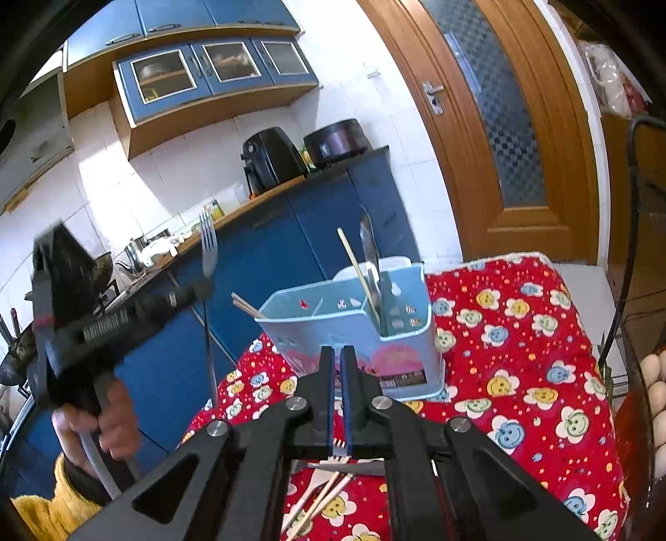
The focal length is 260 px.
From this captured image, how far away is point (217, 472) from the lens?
1.97 inches

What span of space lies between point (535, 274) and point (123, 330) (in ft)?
1.635

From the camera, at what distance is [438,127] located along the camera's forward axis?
101.5 cm

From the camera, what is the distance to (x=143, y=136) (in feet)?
2.263

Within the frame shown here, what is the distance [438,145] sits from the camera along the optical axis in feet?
3.534

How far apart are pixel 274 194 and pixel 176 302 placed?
2.314 feet

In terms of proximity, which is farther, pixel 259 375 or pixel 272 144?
pixel 272 144

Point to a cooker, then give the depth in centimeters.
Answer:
(335, 141), 111.7 centimeters

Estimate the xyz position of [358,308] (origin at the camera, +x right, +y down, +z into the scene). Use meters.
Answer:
(0.029, 0.024, 0.299)

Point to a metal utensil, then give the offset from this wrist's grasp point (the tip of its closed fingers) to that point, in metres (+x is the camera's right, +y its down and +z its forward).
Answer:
[370, 246], offset (0.035, -0.079, 0.121)

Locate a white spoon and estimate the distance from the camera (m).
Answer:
(314, 478), 0.215 m

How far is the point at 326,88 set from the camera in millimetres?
1193

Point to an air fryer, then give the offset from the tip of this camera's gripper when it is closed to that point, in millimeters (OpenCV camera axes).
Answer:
(271, 162), offset (-269, -576, 846)

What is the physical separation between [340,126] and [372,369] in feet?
3.962

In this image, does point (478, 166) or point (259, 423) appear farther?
point (478, 166)

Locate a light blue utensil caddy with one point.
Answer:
[354,337]

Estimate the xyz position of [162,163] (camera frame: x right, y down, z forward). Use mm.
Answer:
(-818, -599, 910)

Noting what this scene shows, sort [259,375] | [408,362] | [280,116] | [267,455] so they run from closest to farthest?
[267,455] < [408,362] < [259,375] < [280,116]

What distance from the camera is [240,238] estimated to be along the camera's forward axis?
734 millimetres

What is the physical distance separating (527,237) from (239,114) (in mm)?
1726

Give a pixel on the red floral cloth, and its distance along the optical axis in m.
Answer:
[520,354], 0.238 m

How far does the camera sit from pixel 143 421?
50.3 cm

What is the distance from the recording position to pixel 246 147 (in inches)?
38.63
